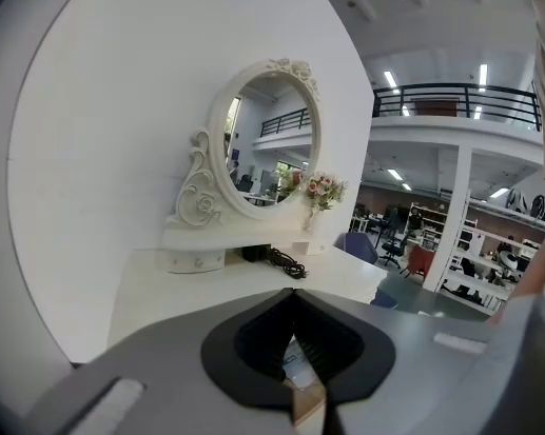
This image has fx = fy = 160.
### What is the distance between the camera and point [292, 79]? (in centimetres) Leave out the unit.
53.9

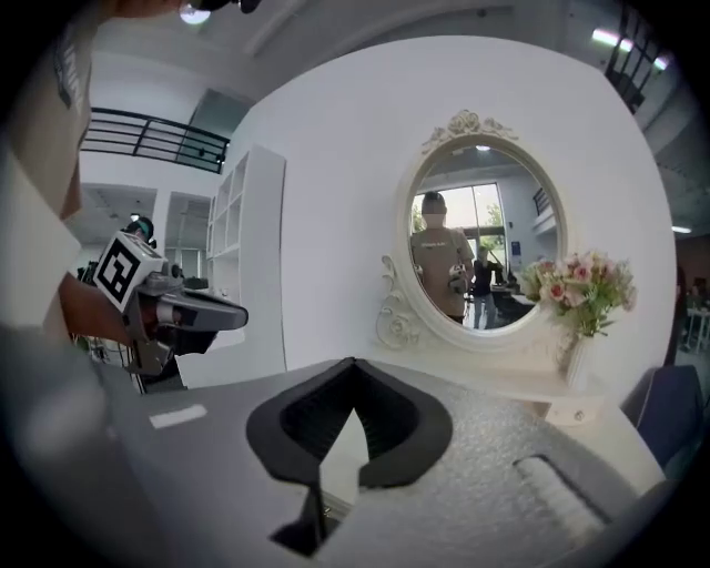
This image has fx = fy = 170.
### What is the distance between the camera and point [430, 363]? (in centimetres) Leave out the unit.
43.3

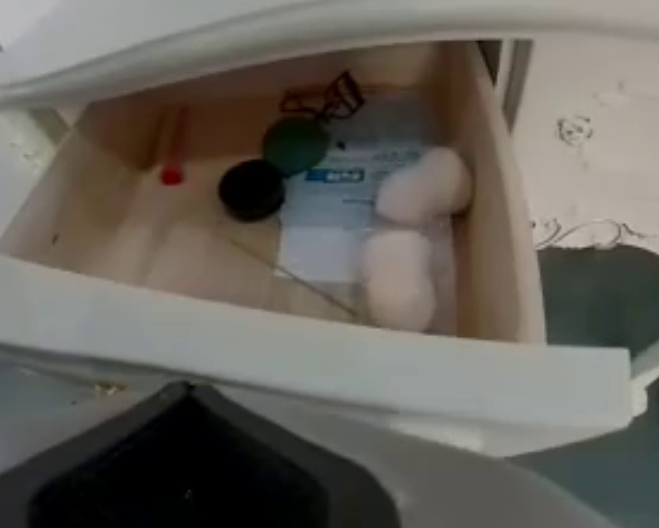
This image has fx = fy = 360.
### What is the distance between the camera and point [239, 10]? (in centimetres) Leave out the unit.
16.6

